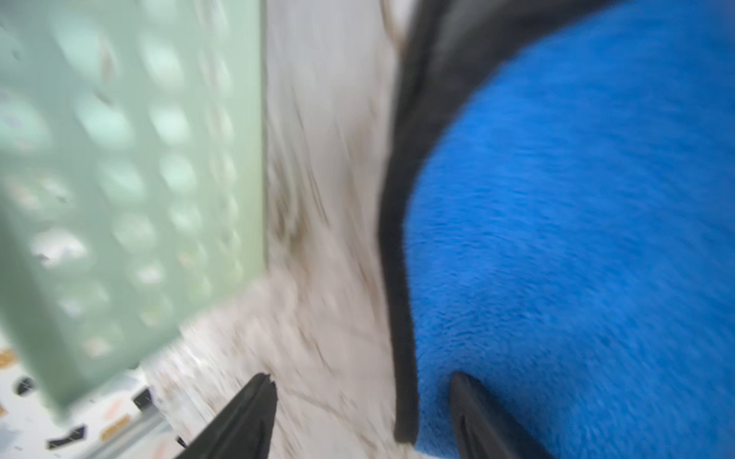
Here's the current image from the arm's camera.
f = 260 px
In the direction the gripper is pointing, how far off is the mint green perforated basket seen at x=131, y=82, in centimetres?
0.8 centimetres
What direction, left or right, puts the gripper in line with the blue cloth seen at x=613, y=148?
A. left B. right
B. right
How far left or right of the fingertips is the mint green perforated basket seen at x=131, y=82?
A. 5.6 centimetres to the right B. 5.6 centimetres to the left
B. 5.6 centimetres to the left
